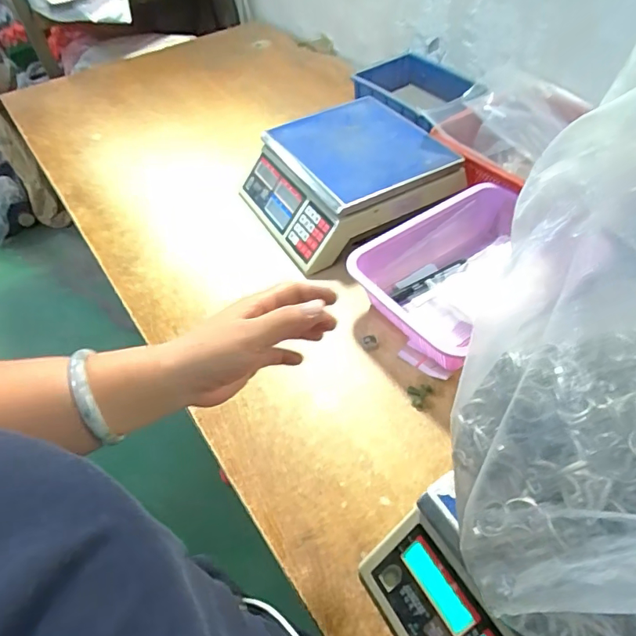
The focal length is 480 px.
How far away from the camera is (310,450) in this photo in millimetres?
547

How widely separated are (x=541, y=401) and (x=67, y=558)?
0.876 feet

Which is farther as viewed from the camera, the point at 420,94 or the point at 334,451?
the point at 420,94

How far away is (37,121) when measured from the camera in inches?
44.59

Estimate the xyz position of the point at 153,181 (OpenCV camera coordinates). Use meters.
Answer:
(-0.380, -0.315, 1.105)

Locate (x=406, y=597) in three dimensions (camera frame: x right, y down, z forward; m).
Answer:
(0.078, 0.247, 0.423)

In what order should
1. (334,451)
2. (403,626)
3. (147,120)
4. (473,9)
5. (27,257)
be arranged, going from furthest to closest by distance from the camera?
1. (27,257)
2. (147,120)
3. (473,9)
4. (334,451)
5. (403,626)

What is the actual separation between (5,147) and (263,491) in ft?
6.479

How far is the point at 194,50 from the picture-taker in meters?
1.382

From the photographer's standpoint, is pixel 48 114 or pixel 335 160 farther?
pixel 48 114

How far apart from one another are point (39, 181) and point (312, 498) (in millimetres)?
1922

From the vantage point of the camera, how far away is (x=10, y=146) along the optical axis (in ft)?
5.983

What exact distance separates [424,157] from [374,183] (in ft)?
0.359

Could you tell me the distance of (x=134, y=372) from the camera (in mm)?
312

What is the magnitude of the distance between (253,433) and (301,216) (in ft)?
1.142

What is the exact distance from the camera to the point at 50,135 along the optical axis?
1.099 meters

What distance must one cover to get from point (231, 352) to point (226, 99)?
102.0 centimetres

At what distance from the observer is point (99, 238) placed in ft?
2.761

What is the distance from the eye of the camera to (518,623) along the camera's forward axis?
0.886 feet

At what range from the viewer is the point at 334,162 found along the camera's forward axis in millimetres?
766

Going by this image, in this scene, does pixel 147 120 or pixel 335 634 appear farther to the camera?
pixel 147 120

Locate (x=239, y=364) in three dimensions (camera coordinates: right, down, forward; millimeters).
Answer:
(-52, 31, 318)

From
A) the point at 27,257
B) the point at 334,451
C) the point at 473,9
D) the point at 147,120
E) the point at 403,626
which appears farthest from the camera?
the point at 27,257
